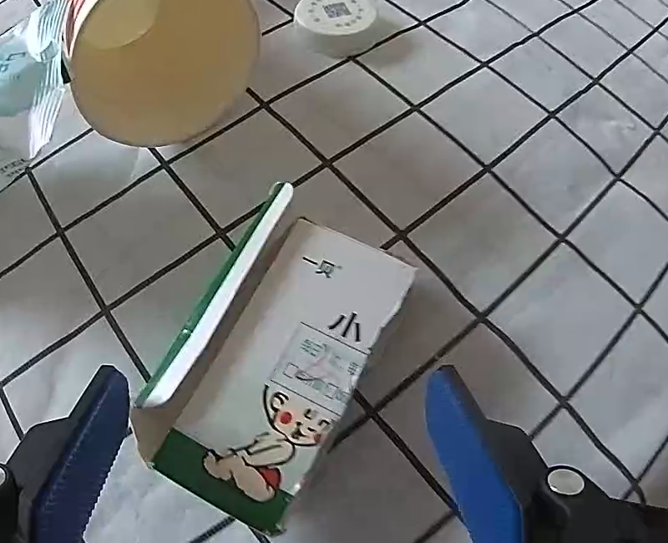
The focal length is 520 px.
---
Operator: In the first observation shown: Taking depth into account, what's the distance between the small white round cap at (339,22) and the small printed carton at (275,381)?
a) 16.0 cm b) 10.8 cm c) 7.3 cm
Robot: a)
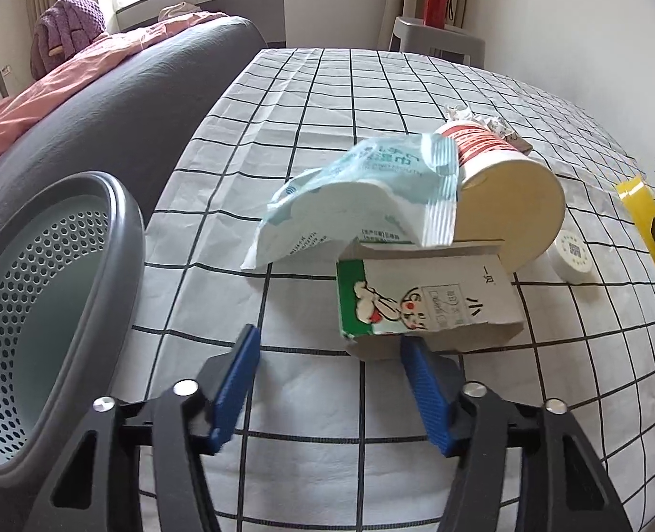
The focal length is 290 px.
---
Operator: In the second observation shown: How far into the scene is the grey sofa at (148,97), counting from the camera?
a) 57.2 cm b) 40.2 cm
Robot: b)
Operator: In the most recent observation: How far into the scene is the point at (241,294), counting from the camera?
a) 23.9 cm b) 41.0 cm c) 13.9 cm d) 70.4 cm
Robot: c)
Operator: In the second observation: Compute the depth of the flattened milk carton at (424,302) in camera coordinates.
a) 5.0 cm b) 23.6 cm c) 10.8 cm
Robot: c)
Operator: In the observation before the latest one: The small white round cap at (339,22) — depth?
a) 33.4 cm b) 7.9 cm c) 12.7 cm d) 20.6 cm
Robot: d)
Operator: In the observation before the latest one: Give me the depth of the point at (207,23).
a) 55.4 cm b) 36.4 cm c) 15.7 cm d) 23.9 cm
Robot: c)
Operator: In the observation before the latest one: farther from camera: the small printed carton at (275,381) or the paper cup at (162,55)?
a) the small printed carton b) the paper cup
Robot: b)
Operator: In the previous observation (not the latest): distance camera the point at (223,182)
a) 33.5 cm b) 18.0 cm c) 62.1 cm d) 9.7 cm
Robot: b)
